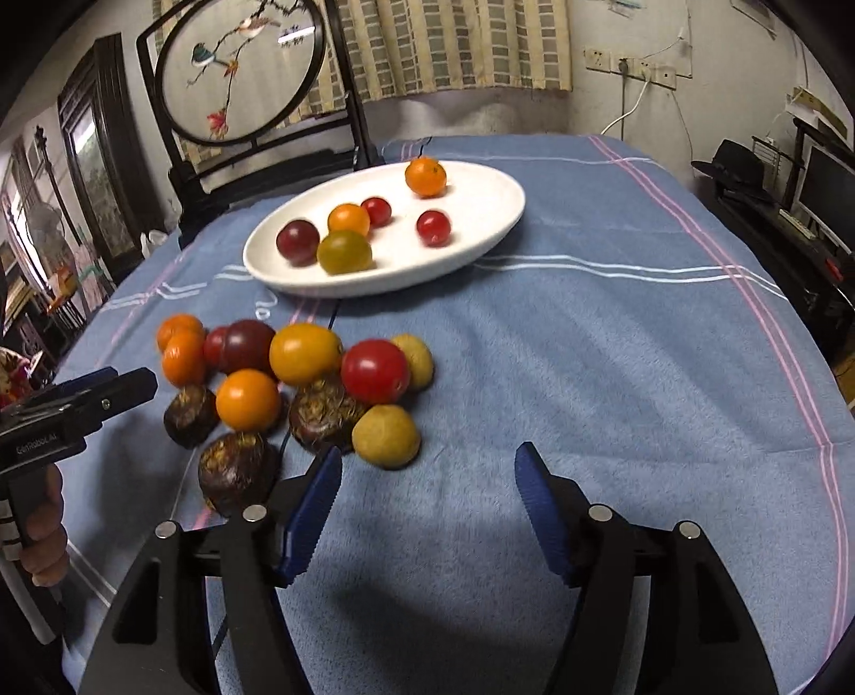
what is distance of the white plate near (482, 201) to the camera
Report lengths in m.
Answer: 0.29 m
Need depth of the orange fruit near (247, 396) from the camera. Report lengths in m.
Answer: 0.15 m
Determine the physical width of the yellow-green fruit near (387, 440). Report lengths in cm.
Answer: 3 cm
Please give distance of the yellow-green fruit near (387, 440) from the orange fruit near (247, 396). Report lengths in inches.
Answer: 3 in
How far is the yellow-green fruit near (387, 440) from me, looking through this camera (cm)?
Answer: 13 cm
